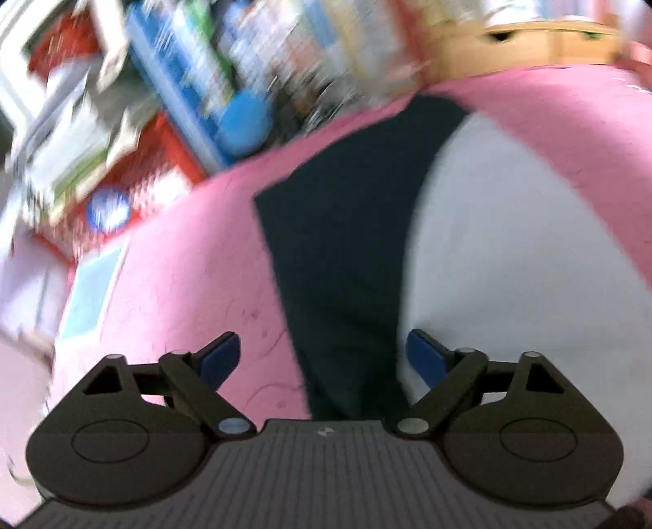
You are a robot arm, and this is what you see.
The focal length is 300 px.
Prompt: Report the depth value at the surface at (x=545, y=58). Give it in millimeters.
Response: 347 mm.

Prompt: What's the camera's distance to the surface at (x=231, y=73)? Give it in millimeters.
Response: 341 mm.

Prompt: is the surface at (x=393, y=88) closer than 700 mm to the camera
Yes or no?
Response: Yes.

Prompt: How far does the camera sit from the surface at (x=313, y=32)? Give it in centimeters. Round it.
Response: 34 cm.

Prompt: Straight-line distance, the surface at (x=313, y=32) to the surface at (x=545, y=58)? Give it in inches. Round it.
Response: 17 in.

